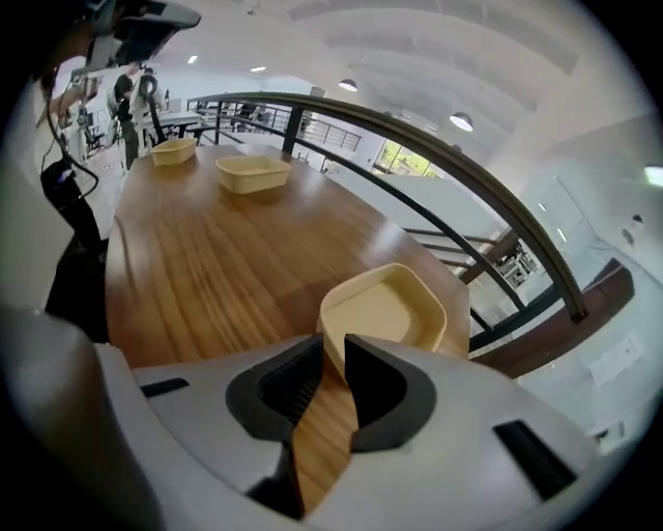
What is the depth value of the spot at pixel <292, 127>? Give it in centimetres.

70.5 centimetres

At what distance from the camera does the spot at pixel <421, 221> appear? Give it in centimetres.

190.5 centimetres

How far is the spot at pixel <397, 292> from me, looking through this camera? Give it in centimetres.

26.8 centimetres

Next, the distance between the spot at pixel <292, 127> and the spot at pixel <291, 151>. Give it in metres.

0.145 metres

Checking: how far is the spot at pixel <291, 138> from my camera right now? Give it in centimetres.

74.6 centimetres

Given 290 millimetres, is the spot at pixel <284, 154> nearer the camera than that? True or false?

false

